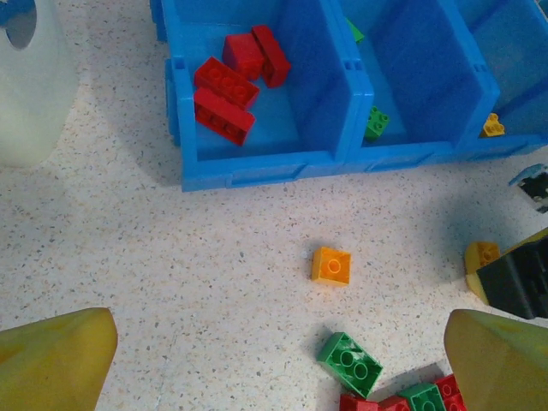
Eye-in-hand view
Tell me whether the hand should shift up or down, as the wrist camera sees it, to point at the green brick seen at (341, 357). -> down
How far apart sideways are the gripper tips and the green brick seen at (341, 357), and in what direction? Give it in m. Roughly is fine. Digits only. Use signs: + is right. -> +0.05
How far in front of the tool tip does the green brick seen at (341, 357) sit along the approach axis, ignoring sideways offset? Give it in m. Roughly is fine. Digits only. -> 0.13
